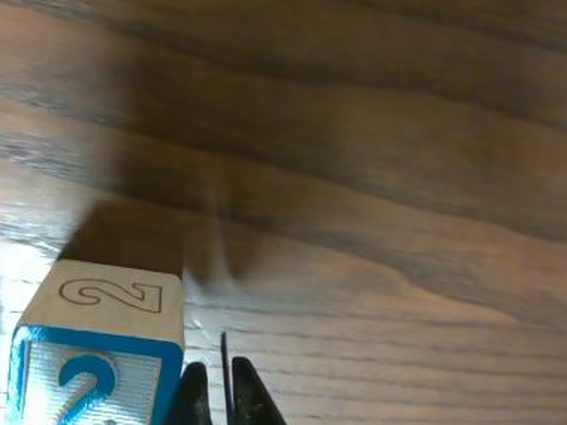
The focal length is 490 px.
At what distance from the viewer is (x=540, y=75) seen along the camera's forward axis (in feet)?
0.387

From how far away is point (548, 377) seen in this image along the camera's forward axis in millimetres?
141

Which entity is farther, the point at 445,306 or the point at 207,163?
the point at 445,306

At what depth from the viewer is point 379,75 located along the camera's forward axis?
0.109m

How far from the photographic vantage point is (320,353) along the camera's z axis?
12.3cm

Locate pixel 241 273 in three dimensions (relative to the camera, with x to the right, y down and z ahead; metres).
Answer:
(-0.010, 0.014, 0.113)

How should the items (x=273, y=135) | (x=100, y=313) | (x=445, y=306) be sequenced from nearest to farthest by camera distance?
1. (x=100, y=313)
2. (x=273, y=135)
3. (x=445, y=306)

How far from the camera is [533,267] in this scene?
0.428 ft

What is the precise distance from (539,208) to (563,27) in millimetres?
40

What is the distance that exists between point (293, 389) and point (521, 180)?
2.93 inches

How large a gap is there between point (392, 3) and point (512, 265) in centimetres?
7.0

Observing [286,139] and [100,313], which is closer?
[100,313]

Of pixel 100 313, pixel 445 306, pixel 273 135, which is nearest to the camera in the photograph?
pixel 100 313

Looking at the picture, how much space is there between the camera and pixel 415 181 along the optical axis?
0.117m

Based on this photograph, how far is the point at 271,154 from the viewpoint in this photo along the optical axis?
4.25 inches

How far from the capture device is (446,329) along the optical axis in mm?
130

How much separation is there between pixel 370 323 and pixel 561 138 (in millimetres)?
61

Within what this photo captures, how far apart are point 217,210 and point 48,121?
4.0cm

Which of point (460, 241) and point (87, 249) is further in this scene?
point (460, 241)

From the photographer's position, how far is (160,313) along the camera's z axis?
92 mm

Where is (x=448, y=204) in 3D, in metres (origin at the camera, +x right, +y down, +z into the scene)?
(0.038, -0.002, 0.121)

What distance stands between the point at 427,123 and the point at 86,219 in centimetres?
7.8

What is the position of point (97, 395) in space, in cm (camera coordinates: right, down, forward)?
(-3.3, 3.3, 8.2)
